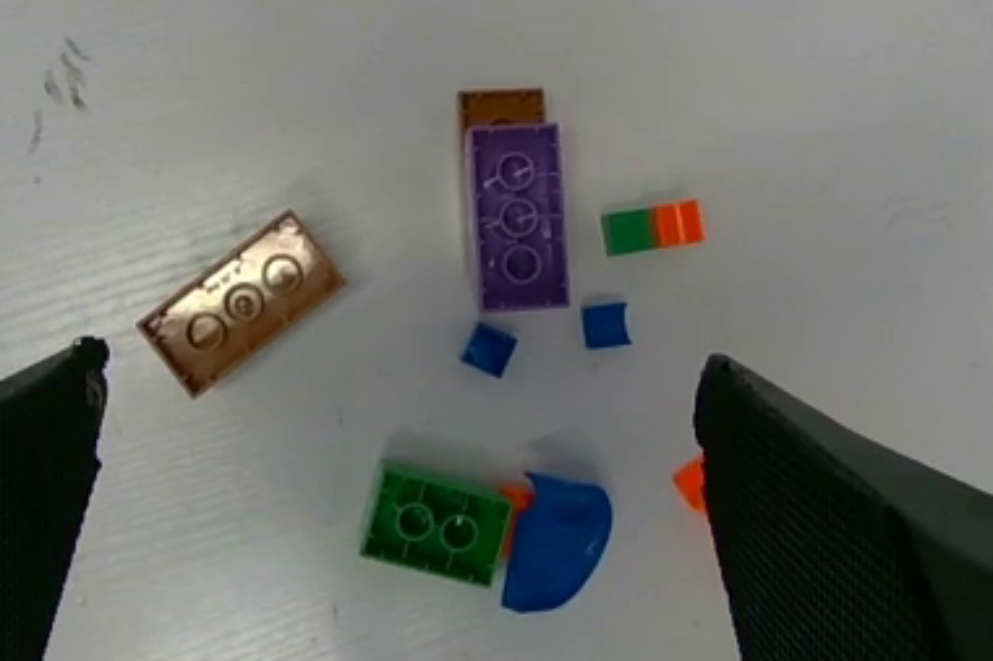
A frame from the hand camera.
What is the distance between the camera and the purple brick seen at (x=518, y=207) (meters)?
0.35 m
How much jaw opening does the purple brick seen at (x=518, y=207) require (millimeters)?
31 mm
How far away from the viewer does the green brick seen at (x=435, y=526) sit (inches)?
14 in
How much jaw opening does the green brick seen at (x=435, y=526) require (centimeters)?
3 cm
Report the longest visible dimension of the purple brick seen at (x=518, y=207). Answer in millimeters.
63 mm
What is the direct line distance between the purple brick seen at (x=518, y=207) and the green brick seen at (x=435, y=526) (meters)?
0.11 m
